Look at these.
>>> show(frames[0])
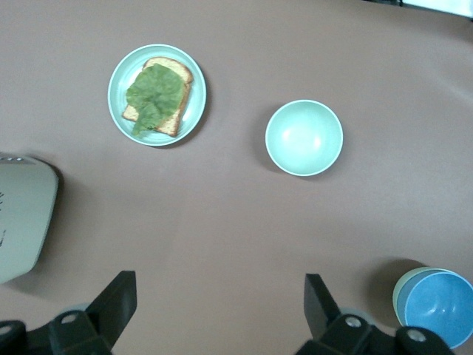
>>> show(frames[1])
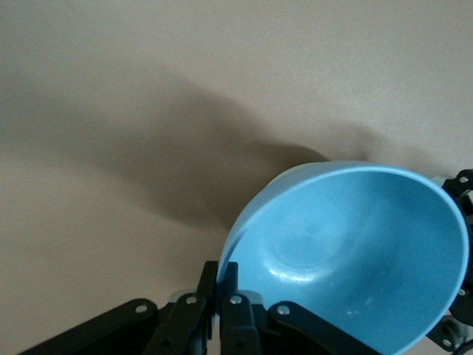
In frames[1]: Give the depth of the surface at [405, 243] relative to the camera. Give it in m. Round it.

0.17 meters

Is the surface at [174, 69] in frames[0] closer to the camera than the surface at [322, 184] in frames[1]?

no

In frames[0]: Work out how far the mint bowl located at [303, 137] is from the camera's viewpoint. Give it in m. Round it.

0.55 meters

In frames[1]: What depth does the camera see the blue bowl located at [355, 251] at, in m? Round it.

0.19 meters

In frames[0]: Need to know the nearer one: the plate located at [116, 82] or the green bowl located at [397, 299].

the green bowl

